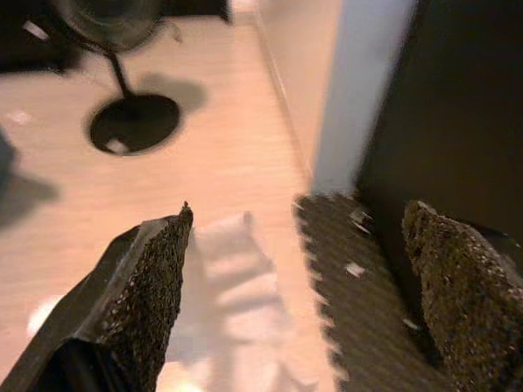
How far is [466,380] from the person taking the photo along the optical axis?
74 millimetres

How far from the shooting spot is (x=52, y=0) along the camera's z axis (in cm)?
85.8

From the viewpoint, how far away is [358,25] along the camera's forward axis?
2.198 ft

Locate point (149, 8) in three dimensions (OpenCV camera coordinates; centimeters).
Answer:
(-28.9, -48.4, 90.8)

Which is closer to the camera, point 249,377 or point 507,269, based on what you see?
point 507,269

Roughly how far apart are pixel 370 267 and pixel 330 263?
97 mm

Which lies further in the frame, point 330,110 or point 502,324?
point 330,110

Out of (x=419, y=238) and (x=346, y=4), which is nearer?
(x=419, y=238)

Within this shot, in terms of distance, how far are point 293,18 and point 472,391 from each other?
0.99 metres

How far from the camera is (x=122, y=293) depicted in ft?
0.22

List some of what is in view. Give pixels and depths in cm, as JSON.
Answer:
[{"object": "black interlocking foam mat", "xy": [354, 309], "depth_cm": 81.2}]

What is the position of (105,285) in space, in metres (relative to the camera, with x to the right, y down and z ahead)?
(-0.030, 0.017, 0.068)

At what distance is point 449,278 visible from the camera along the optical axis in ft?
0.27

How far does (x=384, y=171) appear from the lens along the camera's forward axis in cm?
82.6

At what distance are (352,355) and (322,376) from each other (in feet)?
0.25

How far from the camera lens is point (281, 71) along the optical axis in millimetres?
1164

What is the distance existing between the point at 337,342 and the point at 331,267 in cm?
17.6

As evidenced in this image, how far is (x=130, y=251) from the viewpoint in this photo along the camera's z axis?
3.01 inches
